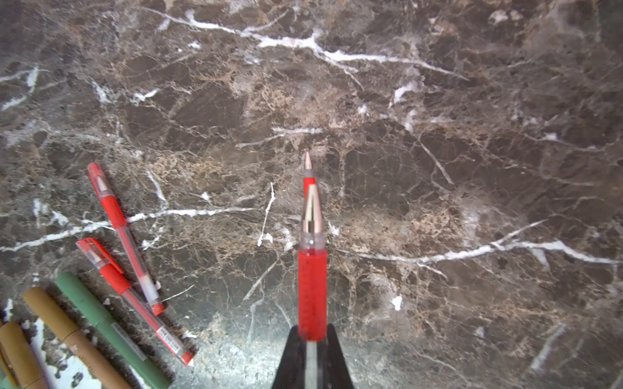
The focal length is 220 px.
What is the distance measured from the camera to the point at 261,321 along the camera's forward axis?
194 mm

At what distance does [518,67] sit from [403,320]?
0.756 feet

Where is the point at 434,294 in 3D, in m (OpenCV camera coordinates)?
(0.106, 0.078, 0.184)

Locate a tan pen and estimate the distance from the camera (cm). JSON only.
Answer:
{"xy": [64, 320], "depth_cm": 20.1}

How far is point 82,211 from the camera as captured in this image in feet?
0.712

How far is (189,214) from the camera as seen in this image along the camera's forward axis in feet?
0.680

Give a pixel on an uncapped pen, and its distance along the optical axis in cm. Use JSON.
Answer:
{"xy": [311, 286], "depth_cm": 8.6}

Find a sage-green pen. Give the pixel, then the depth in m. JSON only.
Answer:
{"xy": [101, 320], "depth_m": 0.196}

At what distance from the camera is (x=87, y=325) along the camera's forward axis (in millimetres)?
208

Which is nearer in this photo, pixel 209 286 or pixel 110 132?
pixel 209 286

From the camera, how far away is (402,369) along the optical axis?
181mm

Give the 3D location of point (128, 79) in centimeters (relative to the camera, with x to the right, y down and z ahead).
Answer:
(-18.6, -11.1, 22.5)

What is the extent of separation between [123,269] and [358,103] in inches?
10.51

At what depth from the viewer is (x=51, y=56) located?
9.24 inches

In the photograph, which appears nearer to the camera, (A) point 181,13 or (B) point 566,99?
(B) point 566,99

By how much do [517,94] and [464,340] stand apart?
203 mm

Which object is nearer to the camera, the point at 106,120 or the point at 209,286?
the point at 209,286

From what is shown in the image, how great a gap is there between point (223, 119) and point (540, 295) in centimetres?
31.0

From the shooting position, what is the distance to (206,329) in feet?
0.647

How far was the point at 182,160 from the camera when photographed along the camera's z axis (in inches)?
8.35
